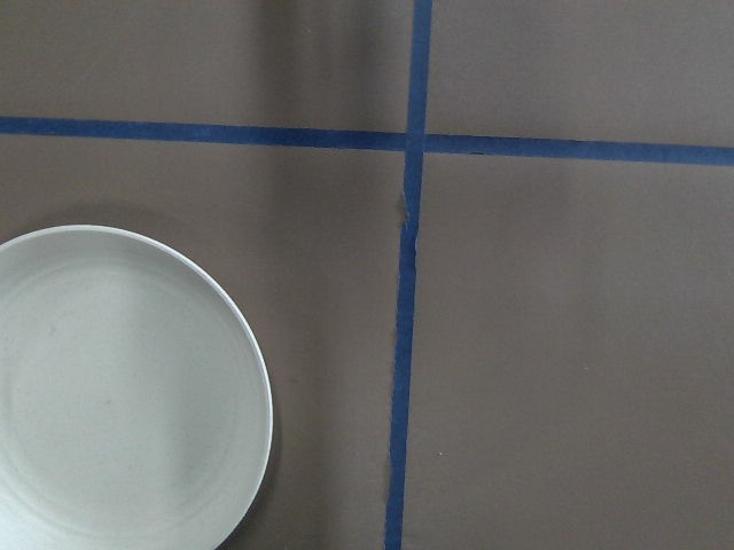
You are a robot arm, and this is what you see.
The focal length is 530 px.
From the viewpoint of this photo, point (614, 427) is 302 mm away.
From the viewpoint of this photo, point (18, 392) is 314 mm away.
From the viewpoint of this photo, point (457, 308) is 301 mm away.
From the viewpoint of this photo, point (580, 94) is 289 mm away.
From the viewpoint of this photo, point (563, 260) is 296 mm away.
From the viewpoint of this photo, point (391, 88) is 293 mm away.
